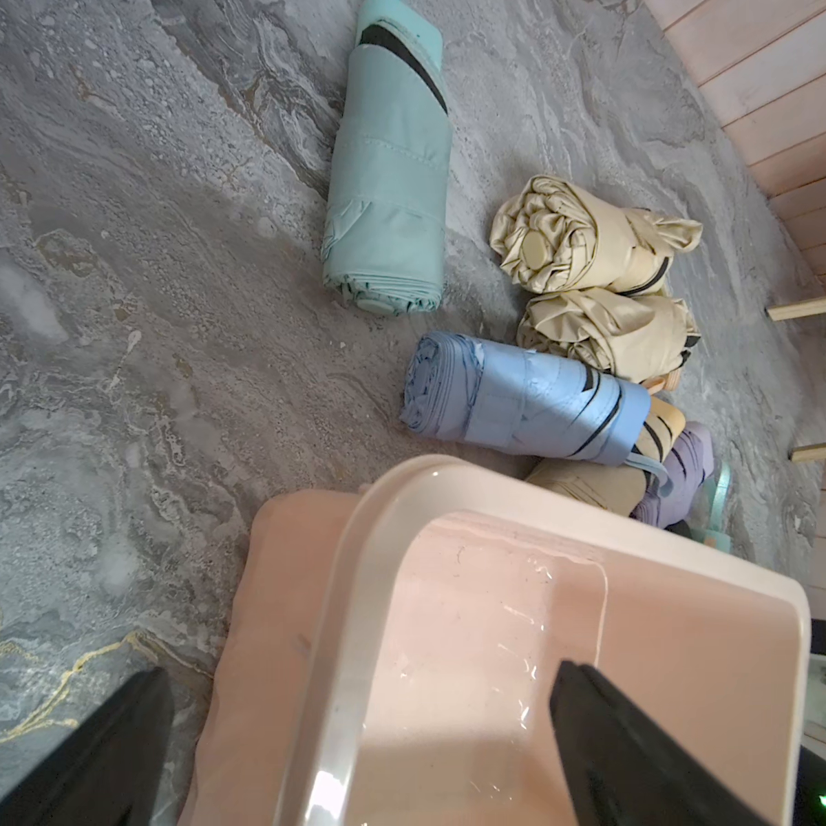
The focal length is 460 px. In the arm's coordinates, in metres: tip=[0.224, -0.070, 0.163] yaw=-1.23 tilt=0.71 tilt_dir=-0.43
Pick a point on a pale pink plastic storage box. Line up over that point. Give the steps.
Pale pink plastic storage box: pixel (422, 669)
Where the gripper would land: (201, 539)
Offset right in the picture ≈ 0.133 m
Offset up in the picture ≈ -0.091 m
Picture right, in the arm's axes = (cos(yaw), sin(yaw)) = (cos(-1.23), sin(-1.23)) = (0.334, -0.942)
Picture up, in the arm's axes = (-sin(yaw), cos(yaw)) = (0.942, 0.334)
Move = offset right * picture right + offset up * picture up = 0.133 * (0.334, -0.942) + (-0.091) * (0.942, 0.334) = (-0.041, -0.156) m
Target = tip + move = (0.224, -0.070) + (-0.041, -0.156) = (0.183, -0.226) m
Length of the move = sqrt((-0.041)^2 + (-0.156)^2) = 0.161 m
Already lined up (within 0.02 m)? 0.161 >= 0.02, so no
